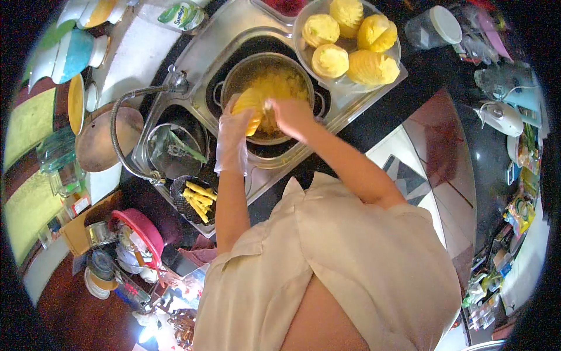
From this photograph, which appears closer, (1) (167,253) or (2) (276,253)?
(2) (276,253)

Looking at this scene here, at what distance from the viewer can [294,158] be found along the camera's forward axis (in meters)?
0.476

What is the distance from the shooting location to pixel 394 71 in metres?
0.221

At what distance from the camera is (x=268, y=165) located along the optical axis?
50.4cm

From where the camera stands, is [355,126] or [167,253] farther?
[167,253]

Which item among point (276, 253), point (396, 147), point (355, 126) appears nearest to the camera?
point (276, 253)

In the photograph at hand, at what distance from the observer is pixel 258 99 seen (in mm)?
421

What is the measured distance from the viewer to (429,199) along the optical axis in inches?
46.38

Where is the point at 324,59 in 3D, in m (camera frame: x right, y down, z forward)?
(0.076, -0.203, 0.247)

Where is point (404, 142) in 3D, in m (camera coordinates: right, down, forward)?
(0.914, -0.276, 1.072)

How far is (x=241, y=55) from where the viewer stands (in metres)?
0.406

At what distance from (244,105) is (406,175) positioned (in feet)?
4.436

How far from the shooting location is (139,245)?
1.839ft

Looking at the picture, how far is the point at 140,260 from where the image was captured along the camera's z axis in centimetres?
62.7

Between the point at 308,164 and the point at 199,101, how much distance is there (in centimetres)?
35.7

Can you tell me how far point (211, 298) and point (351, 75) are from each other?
0.471 m

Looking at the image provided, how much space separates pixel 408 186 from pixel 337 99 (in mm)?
1249

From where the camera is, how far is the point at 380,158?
115.8cm

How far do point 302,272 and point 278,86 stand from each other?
49.5cm

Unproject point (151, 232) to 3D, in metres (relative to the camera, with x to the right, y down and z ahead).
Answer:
(-0.592, 0.246, 0.652)

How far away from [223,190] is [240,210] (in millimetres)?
59

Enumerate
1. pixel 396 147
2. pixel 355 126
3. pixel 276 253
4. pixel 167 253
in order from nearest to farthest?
1. pixel 276 253
2. pixel 355 126
3. pixel 167 253
4. pixel 396 147
